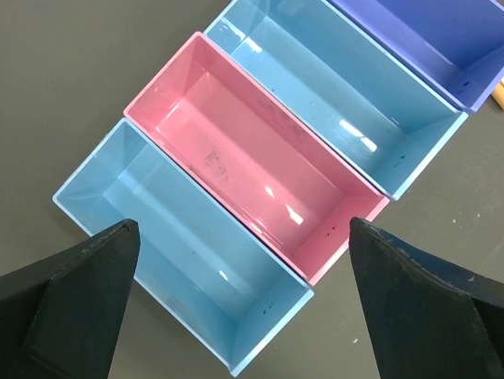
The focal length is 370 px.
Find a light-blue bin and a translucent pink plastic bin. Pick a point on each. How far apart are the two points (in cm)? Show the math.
Light-blue bin: at (219, 281), depth ≈ 30.4 cm
Translucent pink plastic bin: at (202, 110), depth ≈ 30.7 cm
Offset across the image ≈ 14.4 cm
Depth offset = 30.7 - 30.4 = 0.3 cm
Distance = √(offset across the image² + depth offset²) = √(14.4² + 0.3²) = 14.4 cm
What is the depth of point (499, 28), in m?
0.252
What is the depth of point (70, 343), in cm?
9.3
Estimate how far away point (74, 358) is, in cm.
9.5
